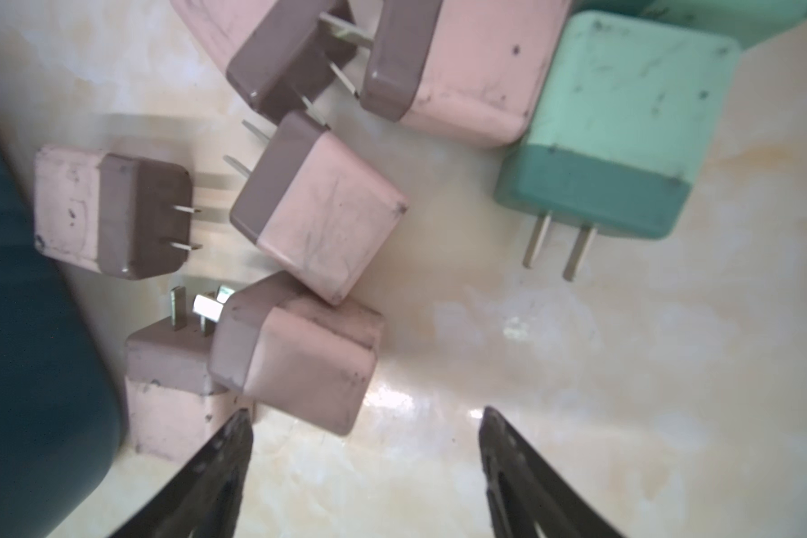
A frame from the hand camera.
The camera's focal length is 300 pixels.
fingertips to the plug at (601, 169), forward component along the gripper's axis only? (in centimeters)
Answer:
1.6cm
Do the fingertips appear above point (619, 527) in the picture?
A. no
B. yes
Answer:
B. yes
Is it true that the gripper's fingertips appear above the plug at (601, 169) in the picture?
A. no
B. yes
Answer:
A. no
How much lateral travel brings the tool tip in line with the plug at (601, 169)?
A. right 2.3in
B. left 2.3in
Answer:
A. right 2.3in
